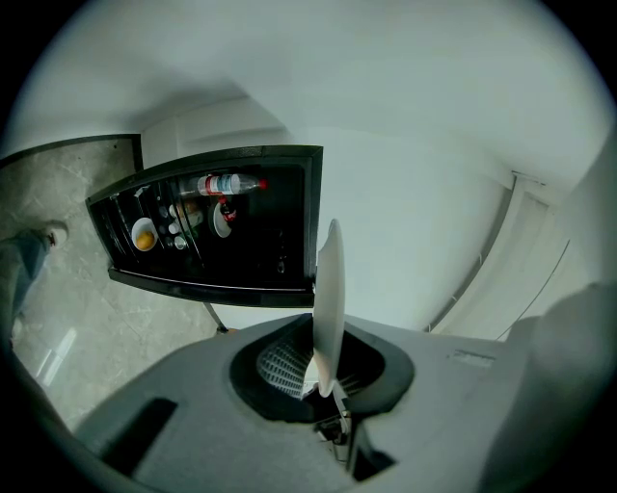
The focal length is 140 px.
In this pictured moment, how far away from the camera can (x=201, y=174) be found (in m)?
0.39

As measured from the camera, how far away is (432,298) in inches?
49.91

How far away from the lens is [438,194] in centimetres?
70.8

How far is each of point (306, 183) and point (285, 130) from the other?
0.48m

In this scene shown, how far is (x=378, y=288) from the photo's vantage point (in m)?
1.10

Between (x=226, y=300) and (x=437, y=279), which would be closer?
(x=226, y=300)

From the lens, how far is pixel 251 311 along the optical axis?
1.20 m

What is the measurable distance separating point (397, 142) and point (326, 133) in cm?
36.1

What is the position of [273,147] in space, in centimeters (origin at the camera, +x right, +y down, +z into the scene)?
(-7.4, -19.2, 24.7)

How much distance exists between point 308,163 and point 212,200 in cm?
45.5

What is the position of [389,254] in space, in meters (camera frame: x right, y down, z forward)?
(0.542, 0.060, 0.930)

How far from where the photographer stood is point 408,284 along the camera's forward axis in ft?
3.62

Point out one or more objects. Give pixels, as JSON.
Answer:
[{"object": "plate", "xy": [330, 288]}]

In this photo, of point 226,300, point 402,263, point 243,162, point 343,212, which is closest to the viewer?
point 243,162

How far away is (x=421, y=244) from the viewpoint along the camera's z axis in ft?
2.94

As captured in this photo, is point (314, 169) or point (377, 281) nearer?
point (314, 169)

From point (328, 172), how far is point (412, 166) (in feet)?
1.53

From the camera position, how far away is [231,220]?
0.61m
